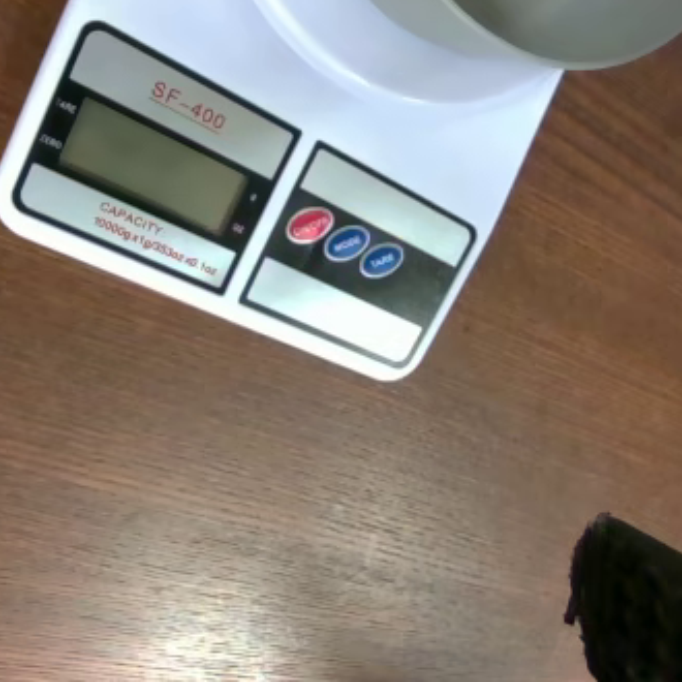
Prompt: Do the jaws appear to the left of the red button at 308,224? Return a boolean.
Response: true

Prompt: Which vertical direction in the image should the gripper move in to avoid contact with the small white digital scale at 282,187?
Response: down

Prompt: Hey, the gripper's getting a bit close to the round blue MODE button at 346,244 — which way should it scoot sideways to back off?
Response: left

